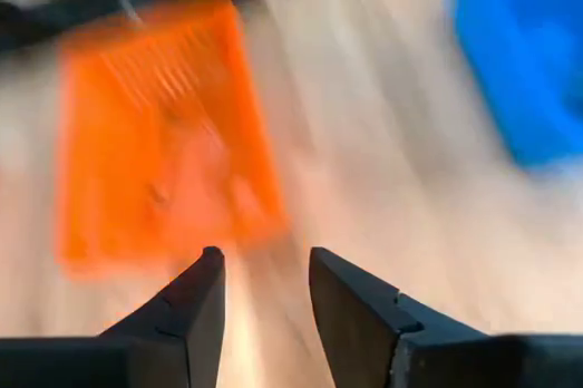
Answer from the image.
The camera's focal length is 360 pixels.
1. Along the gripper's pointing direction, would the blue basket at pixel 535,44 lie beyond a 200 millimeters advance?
no
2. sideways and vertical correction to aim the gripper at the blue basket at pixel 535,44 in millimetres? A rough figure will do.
right: 169 / up: 69
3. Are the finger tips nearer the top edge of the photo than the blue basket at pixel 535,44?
no
